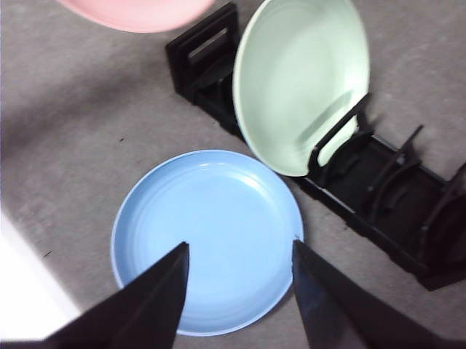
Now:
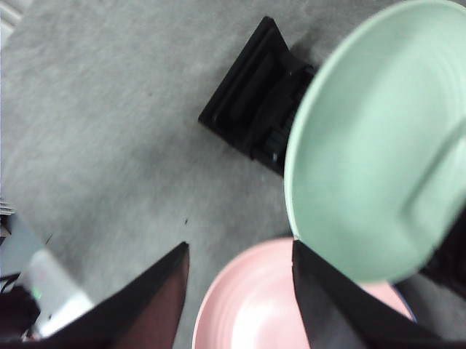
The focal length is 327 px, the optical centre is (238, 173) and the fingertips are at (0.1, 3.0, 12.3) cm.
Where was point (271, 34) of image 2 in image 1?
[230, 13]
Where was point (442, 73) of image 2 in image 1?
[334, 52]
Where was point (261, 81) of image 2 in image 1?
[216, 46]
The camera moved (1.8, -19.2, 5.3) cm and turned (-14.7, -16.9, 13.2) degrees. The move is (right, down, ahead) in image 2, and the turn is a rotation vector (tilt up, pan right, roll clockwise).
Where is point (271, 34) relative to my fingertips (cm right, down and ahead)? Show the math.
Same point in image 1: (230, 13)
Lens distortion: small
Without the rotation = (230, 13) rotated by (14.7, 16.9, -13.2) degrees = (280, -118)
Disparity in y = -118 − 34 = -152 px
Pixels from centre = -118 − 173 = -291 px
Depth = (focal length × move down − pixels from centre × move ahead) ÷ disparity = (327 × (-19.2) − (-291) × 5.3) ÷ (-152) = (-6278.4 − (-1542.3)) ÷ (-152) = -4736.1 ÷ (-152) = 31.2 cm
Right of the camera = (x − centre x) × depth ÷ focal length = (271 − 238) × 31.2 ÷ 327 = 3.1 cm
Down from the camera = (y − centre y) × depth ÷ focal length = (34 − 173) × 31.2 ÷ 327 = -13.3 cm
Offset = (right, down, depth) − fingertips = (3.1, -13.3, 31.2) − (0.1, 3.0, 12.3) = (3.0, -16.3, 18.9) cm
Would the fingertips close on that exact spot? no
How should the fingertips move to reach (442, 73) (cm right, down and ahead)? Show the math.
Same point in image 1: (334, 52)
Lens distortion: small
Without the rotation = (334, 52) rotated by (14.7, 16.9, -13.2) degrees = (426, -124)
Disparity in y = -124 − 73 = -197 px
Pixels from centre = -124 − 173 = -297 px
Depth = (focal length × move down − pixels from centre × move ahead) ÷ disparity = (327 × (-19.2) − (-297) × 5.3) ÷ (-197) = (-6278.4 − (-1574.1)) ÷ (-197) = -4704.3 ÷ (-197) = 23.9 cm
Right of the camera = (x − centre x) × depth ÷ focal length = (442 − 238) × 23.9 ÷ 327 = 14.9 cm
Down from the camera = (y − centre y) × depth ÷ focal length = (73 − 173) × 23.9 ÷ 327 = -7.3 cm
Offset = (right, down, depth) − fingertips = (14.9, -7.3, 23.9) − (0.1, 3.0, 12.3) = (14.8, -10.3, 11.6) cm
Would the fingertips close on that exact spot? no
